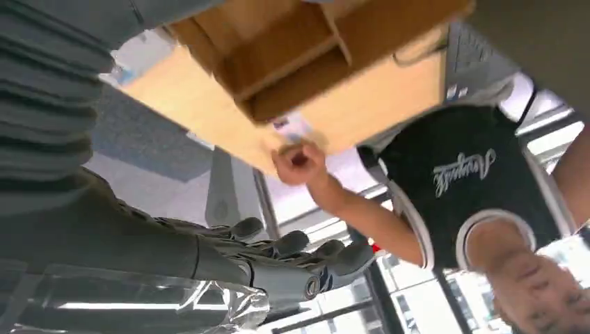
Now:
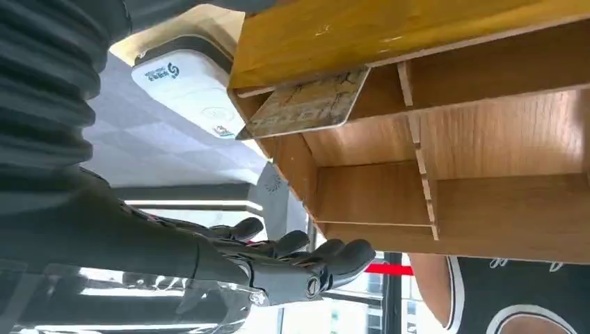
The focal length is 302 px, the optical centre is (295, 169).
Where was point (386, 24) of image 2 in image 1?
out of view
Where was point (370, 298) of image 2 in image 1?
[360, 303]
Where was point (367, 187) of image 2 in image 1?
[272, 45]
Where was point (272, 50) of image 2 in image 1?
out of view
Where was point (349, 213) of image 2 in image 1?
[264, 73]
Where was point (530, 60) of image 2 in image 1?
out of view
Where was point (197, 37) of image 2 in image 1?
out of view
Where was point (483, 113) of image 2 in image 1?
out of view
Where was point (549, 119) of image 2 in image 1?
out of view
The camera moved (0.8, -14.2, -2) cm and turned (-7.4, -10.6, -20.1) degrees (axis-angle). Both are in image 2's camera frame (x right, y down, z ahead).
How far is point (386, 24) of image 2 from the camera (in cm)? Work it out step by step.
Same point in image 1: out of view, so can't triangulate
Depth by eye ≈ 13.9 cm
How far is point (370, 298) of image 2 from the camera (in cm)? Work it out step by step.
Same point in image 1: (360, 303)
Lens distortion: small
Without the rotation = (360, 303) rotated by (7.4, 10.6, 20.1) degrees = (371, 287)
Disparity in y = 287 - 298 = -11 px
Pixels from centre = 287 - 169 = 118 px
Depth = (focal length * move down - pixels from centre * move ahead) / disparity = (302 * (-14.2) - 118 * (-2)) / (-11) = (-4288.4 - (-236)) / (-11) = -4052.4 / (-11) = 368.4 cm
